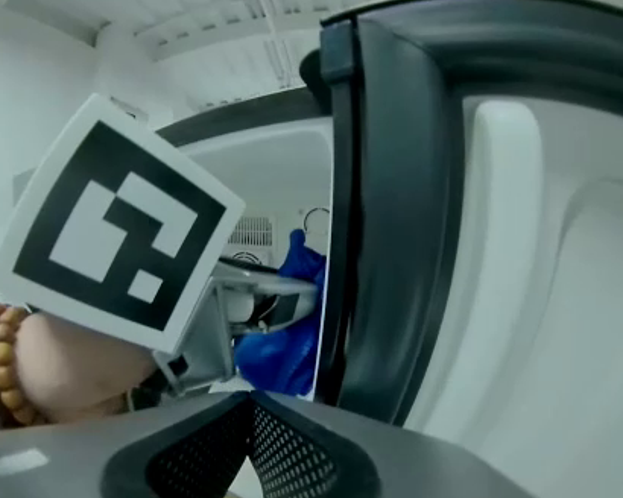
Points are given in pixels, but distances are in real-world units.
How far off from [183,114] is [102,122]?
11.599 ft

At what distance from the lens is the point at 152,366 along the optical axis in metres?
0.084

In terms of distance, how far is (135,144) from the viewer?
66 millimetres

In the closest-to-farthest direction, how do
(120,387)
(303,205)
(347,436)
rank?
(347,436) → (120,387) → (303,205)

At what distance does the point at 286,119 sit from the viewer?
0.125m

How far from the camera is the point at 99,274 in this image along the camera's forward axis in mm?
58

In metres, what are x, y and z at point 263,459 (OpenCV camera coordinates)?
(-0.013, 0.077, 0.063)

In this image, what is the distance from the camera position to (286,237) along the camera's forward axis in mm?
359

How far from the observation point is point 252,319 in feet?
0.422

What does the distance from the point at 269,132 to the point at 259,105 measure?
0.062 feet

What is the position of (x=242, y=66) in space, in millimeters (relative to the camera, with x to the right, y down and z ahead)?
(-674, -2184, 2295)

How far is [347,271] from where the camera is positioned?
0.077 m

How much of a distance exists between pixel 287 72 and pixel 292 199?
3035 mm

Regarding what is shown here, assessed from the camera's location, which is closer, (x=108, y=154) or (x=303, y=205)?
(x=108, y=154)

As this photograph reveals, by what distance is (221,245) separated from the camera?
9.4cm

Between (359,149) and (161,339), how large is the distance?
102 mm

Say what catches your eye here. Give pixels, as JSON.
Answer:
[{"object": "cloth", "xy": [280, 360]}]

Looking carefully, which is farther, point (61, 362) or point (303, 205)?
point (303, 205)
